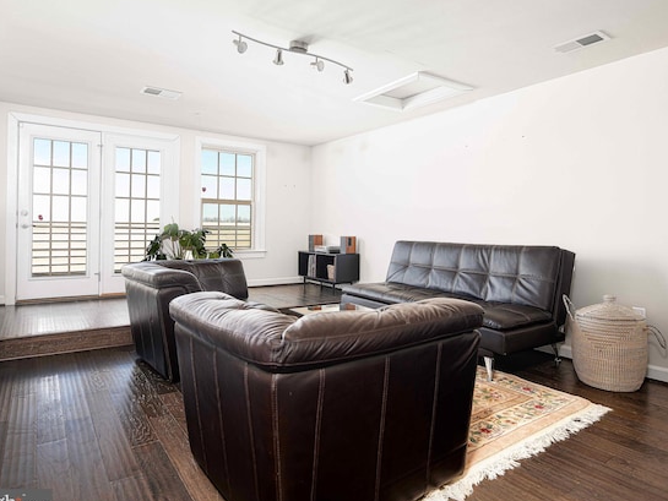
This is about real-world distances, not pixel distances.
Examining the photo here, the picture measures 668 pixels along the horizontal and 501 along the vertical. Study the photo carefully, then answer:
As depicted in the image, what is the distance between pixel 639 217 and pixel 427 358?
8.81ft

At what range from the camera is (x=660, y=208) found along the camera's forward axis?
305 cm

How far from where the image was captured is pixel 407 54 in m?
3.32

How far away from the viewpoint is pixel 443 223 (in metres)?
4.87

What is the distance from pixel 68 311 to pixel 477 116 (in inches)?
193

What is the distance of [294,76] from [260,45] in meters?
0.67

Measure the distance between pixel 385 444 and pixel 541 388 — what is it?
1.92 metres

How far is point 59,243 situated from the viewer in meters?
5.51

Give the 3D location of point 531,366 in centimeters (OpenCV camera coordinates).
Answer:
(161, 95, 339)

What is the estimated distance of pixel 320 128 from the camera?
19.4 ft

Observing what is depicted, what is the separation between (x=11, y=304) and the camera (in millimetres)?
5203

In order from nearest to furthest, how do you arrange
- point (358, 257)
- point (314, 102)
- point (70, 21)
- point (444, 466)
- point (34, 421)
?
point (444, 466), point (34, 421), point (70, 21), point (314, 102), point (358, 257)

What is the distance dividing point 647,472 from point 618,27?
269 cm

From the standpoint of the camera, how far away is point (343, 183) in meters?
6.57

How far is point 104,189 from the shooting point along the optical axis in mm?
5698

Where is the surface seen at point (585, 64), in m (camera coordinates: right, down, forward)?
(2.06, -1.53, 3.35)

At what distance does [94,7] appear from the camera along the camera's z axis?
9.03ft

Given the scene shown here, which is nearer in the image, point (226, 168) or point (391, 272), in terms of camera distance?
point (391, 272)

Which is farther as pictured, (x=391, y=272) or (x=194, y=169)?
(x=194, y=169)

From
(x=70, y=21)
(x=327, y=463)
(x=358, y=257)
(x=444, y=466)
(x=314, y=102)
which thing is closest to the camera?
(x=327, y=463)

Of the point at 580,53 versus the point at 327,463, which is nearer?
the point at 327,463

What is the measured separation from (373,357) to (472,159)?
12.0ft

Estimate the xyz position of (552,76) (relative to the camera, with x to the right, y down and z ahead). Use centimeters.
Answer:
(194, -155, 365)
